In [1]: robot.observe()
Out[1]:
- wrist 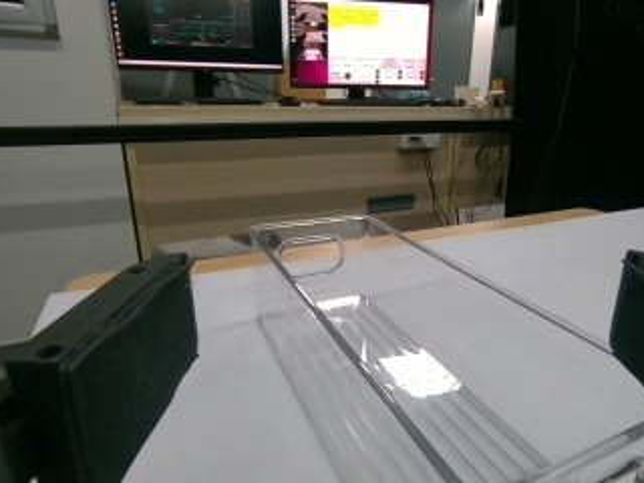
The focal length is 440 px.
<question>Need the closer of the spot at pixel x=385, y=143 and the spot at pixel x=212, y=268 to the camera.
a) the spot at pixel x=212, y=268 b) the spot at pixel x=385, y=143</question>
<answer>a) the spot at pixel x=212, y=268</answer>
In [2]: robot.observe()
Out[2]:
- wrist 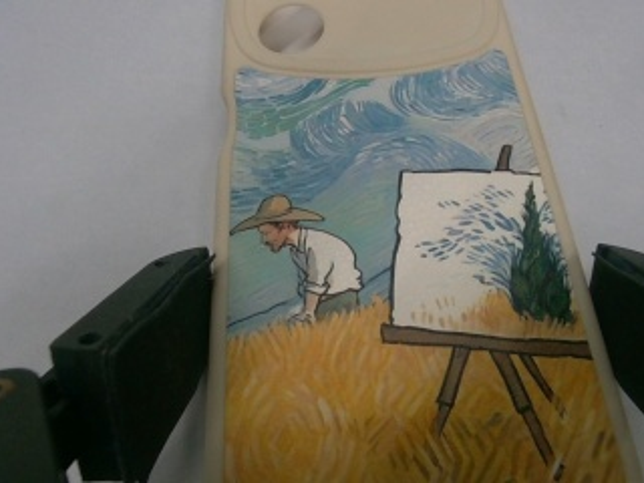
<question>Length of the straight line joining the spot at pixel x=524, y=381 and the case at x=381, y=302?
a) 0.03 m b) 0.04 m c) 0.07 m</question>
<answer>a) 0.03 m</answer>
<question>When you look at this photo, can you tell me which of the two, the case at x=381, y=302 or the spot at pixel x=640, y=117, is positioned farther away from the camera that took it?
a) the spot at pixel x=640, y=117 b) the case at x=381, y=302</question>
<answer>a) the spot at pixel x=640, y=117</answer>
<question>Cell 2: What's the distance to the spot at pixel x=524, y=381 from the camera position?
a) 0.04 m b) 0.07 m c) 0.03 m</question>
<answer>b) 0.07 m</answer>
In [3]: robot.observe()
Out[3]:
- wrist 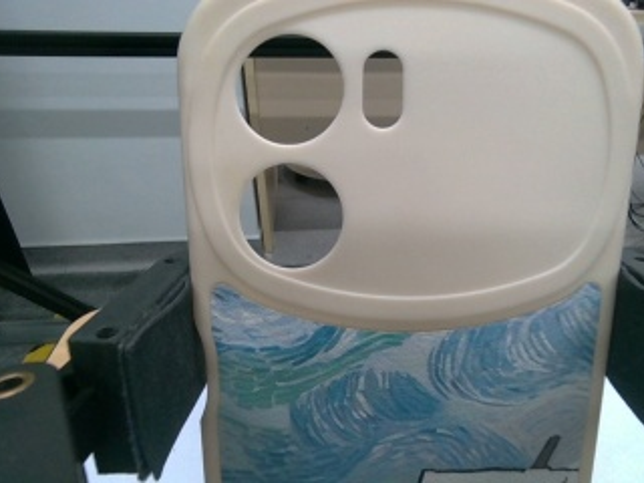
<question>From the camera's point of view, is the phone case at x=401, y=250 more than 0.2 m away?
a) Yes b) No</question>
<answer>b) No</answer>
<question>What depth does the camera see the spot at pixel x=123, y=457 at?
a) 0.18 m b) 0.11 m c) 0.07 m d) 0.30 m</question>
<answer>c) 0.07 m</answer>
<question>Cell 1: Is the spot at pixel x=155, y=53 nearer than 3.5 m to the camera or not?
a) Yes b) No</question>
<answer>a) Yes</answer>
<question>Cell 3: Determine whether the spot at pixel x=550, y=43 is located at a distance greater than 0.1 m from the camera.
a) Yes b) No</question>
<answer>b) No</answer>
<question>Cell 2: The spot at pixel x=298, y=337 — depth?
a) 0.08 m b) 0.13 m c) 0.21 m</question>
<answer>a) 0.08 m</answer>
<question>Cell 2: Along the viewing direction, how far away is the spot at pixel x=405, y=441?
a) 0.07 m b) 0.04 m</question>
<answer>a) 0.07 m</answer>
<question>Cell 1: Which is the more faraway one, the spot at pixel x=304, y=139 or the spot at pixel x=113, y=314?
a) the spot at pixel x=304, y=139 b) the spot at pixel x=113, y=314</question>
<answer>a) the spot at pixel x=304, y=139</answer>
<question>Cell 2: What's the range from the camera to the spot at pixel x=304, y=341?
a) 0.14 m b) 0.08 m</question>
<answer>b) 0.08 m</answer>
